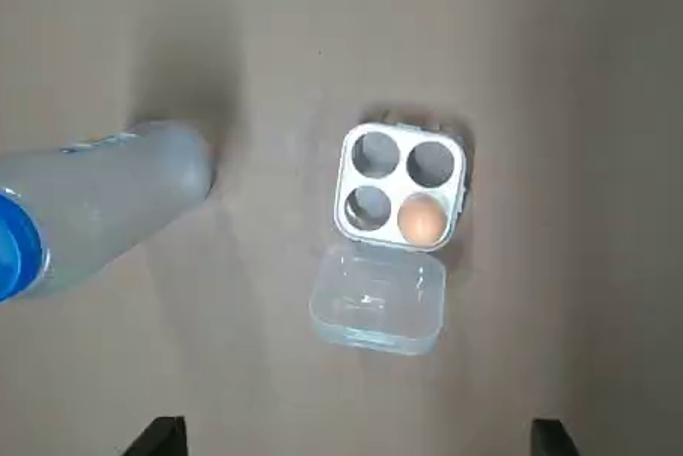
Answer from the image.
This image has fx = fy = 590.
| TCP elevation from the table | 15.1 inches |
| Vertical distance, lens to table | 20.5 inches |
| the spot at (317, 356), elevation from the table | 0.0 inches |
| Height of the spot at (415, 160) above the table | 0.7 inches |
